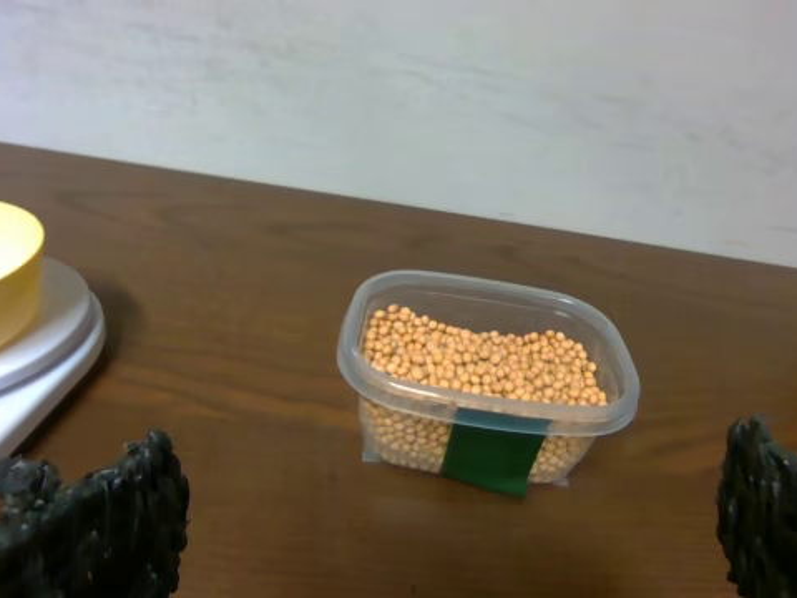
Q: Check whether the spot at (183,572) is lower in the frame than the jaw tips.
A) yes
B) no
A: A) yes
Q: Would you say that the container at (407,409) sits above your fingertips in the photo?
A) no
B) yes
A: B) yes
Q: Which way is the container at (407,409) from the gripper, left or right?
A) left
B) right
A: A) left
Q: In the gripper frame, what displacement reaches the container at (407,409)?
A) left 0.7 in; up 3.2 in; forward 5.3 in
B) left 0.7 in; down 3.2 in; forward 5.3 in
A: B) left 0.7 in; down 3.2 in; forward 5.3 in
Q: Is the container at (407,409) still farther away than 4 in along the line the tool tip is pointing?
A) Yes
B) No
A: A) Yes
